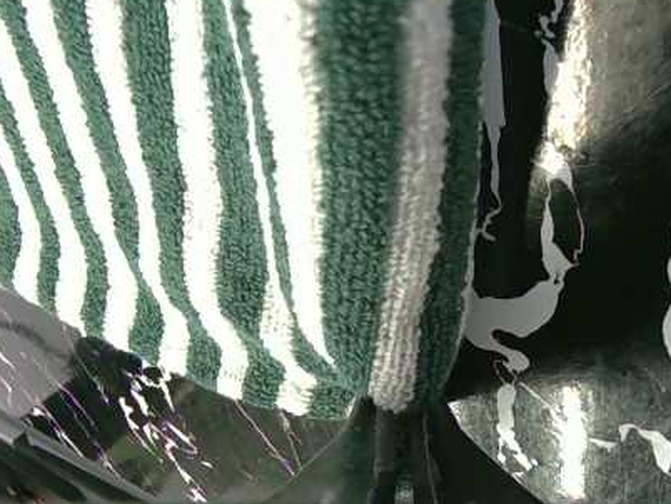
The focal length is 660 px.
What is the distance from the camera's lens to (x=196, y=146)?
133 mm

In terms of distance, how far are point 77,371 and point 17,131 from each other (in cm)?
14.9

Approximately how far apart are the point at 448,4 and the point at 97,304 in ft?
0.45

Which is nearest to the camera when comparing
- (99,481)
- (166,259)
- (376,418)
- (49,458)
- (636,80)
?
(636,80)

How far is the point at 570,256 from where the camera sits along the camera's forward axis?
104 millimetres

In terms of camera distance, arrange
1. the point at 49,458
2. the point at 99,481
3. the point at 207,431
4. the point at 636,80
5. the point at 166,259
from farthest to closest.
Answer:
the point at 49,458, the point at 99,481, the point at 207,431, the point at 166,259, the point at 636,80

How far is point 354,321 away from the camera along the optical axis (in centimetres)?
11.4

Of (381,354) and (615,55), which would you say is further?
(381,354)

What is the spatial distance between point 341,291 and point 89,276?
0.10m

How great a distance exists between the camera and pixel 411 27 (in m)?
0.09

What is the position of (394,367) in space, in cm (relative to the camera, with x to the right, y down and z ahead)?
(1.1, 2.1, 11.5)

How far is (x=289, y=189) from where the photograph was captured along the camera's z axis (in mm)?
107

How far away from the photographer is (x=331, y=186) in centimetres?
10.2

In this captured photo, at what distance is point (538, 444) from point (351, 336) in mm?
52

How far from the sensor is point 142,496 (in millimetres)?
349

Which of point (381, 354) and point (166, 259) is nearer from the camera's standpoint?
point (381, 354)

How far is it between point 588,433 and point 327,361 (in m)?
0.05

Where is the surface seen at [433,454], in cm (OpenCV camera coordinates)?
(1.4, 3.0, 9.3)

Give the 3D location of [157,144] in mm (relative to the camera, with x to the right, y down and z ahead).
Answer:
(-36, -21, 139)

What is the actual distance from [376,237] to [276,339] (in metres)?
0.05

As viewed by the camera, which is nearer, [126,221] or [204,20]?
[204,20]

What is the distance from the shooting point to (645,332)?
0.10 metres

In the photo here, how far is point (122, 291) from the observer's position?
0.18 m
